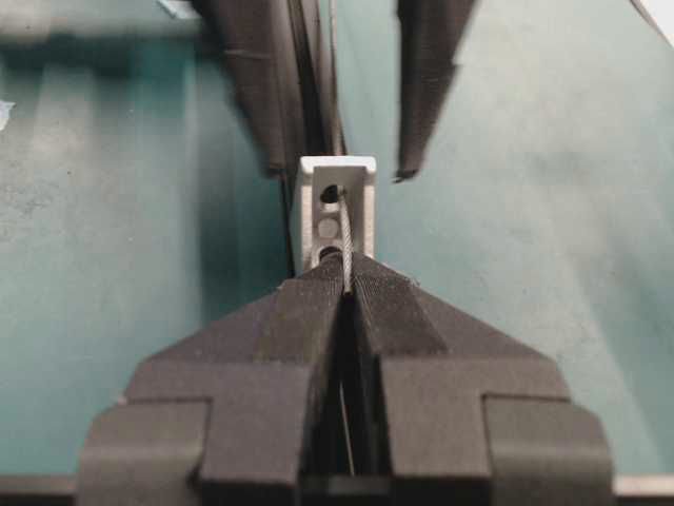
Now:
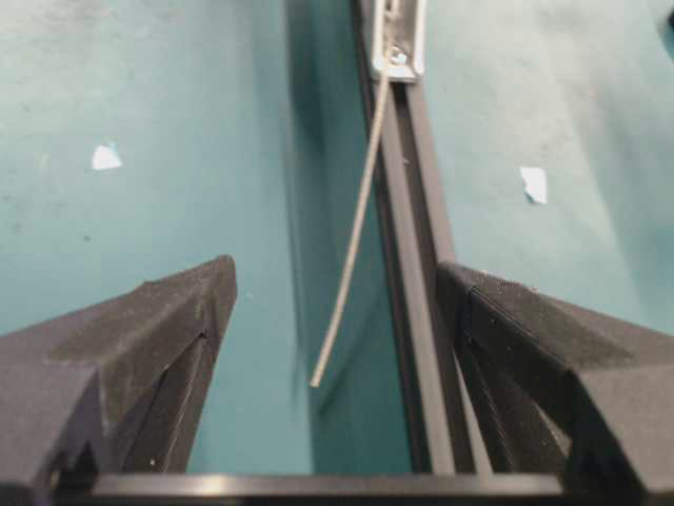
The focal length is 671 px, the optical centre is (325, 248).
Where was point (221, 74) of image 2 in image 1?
[101, 287]
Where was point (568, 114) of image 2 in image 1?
[586, 303]
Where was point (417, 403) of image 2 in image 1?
out of view
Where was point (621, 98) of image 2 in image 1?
[653, 272]
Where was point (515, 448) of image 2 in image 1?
on the gripper
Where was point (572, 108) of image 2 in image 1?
[590, 293]
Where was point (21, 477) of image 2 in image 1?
on the gripper
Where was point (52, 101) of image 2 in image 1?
out of view
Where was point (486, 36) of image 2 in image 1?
[466, 199]
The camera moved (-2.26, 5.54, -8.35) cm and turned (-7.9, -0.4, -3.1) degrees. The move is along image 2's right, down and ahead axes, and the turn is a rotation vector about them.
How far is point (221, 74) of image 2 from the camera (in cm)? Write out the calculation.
In image 1: (101, 287)
Lens distortion: small
With the camera's turn undone = (101, 287) rotated by (7.9, 0.4, 3.1) degrees = (106, 182)
Parallax in x = 106 − 221 = -115 px
Pixels from centre = 106 − 325 = -219 px
Depth = (focal length × move right − pixels from centre × move ahead) / parallax = (671 × (-2.26) − (-219) × (-8.35)) / (-115) = (-1516.46 − 1828.65) / (-115) = -3345.11 / (-115) = 29.1 cm
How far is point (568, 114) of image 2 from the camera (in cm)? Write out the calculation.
In image 1: (586, 303)
Lens distortion: small
With the camera's turn undone = (586, 303) rotated by (7.9, 0.4, 3.1) degrees = (590, 225)
Parallax in y = 225 − 114 = 111 px
Pixels from centre = 225 − 248 = -23 px
Depth = (focal length × move down − pixels from centre × move ahead) / parallax = (671 × 5.54 − (-23) × (-8.35)) / 111 = (3717.34 − 192.05) / 111 = 3525.29 / 111 = 31.8 cm
